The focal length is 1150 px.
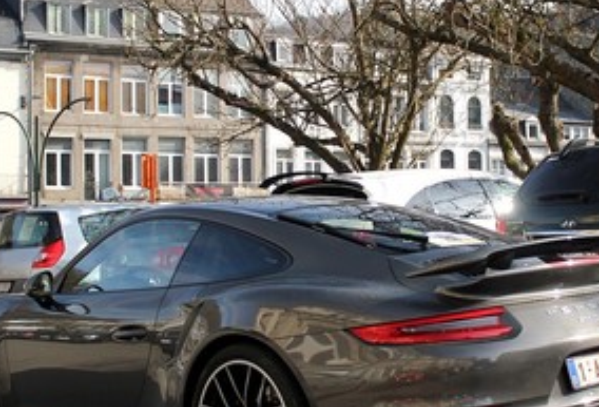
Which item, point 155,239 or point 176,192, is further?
point 176,192

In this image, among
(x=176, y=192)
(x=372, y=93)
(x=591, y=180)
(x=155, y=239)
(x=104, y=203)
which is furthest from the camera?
(x=176, y=192)

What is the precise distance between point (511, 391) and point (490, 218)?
7296mm

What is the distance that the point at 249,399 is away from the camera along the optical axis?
16.5 feet

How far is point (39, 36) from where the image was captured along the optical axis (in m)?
59.7

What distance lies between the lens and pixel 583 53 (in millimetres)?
15747

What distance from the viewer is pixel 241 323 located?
5.03 metres

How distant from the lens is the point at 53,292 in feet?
21.1

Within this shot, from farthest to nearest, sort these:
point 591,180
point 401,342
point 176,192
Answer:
1. point 176,192
2. point 591,180
3. point 401,342

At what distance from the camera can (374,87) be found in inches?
793

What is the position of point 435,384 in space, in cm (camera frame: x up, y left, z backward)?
(-71, -53, -452)

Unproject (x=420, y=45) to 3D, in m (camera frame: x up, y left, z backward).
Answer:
(2.29, -1.76, -16.67)

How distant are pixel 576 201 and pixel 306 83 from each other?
42.2 feet

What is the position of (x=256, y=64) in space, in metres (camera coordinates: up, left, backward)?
(2.46, 0.76, -20.41)

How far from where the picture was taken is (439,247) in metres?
5.16

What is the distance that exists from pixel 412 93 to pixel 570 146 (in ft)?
33.0

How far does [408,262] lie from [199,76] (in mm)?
16397

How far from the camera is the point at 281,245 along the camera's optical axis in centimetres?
529

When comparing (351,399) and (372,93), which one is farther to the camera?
(372,93)

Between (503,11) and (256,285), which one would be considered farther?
(503,11)

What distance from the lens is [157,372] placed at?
17.9ft

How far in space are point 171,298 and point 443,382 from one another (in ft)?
5.15

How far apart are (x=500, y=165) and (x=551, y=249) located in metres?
66.6
